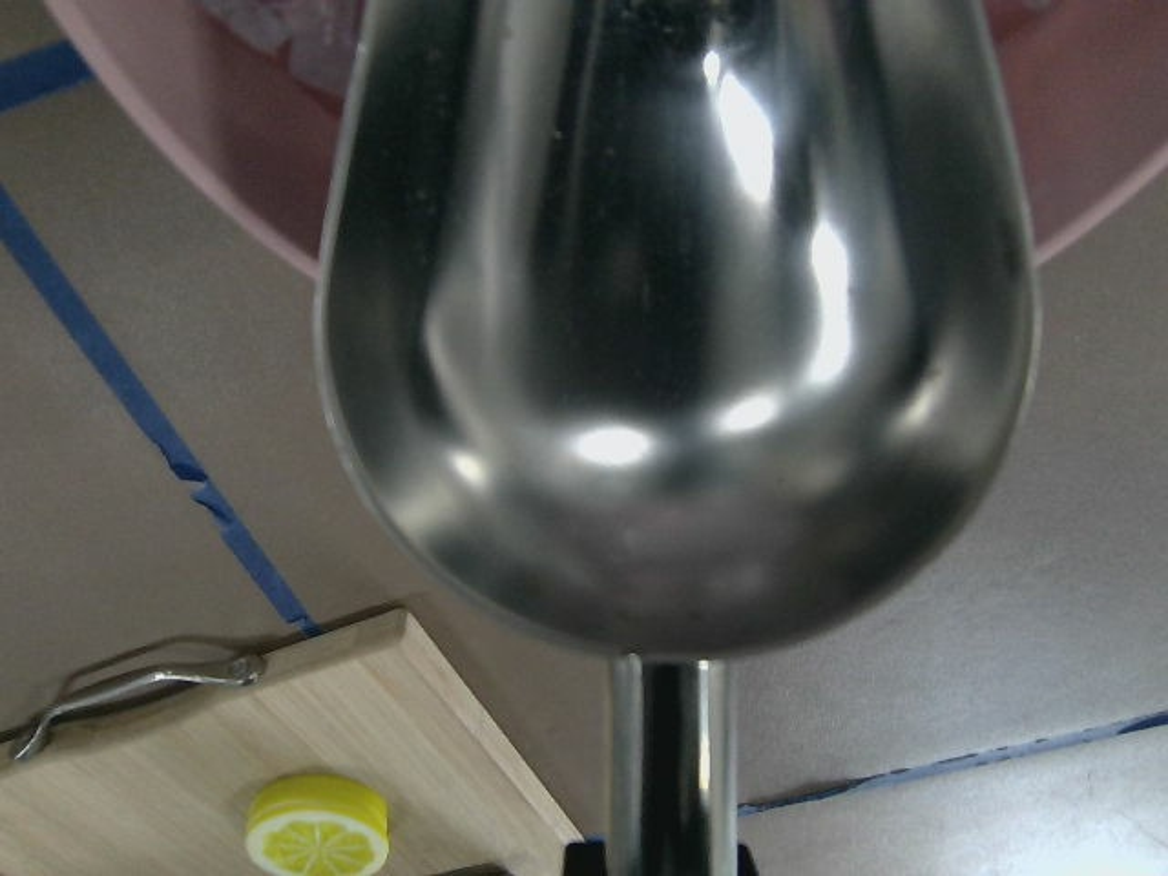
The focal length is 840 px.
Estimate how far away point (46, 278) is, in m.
0.242
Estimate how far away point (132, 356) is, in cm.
25.7
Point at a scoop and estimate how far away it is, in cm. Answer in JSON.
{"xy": [676, 305], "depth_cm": 10.6}
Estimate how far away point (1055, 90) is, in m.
0.164
